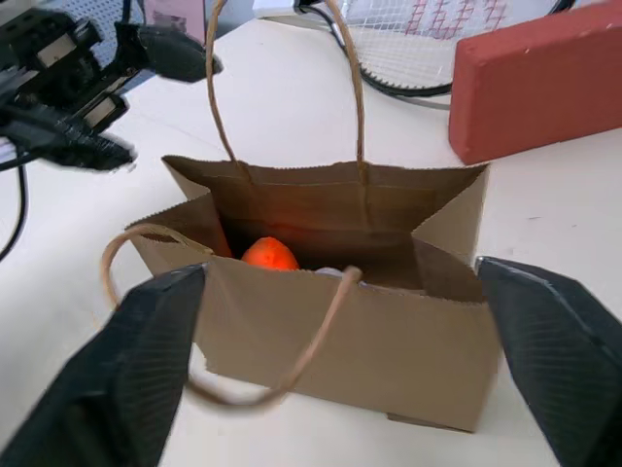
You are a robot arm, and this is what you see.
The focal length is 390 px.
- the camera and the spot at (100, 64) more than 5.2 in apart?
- Yes
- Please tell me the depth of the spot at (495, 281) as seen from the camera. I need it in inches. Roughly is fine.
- Around 4 in
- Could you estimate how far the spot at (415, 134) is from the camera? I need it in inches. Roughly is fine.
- Around 17 in
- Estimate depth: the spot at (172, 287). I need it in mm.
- Around 79 mm
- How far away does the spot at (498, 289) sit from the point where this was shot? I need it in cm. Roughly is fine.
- Around 9 cm
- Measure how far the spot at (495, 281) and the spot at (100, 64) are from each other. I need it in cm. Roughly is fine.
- Around 23 cm
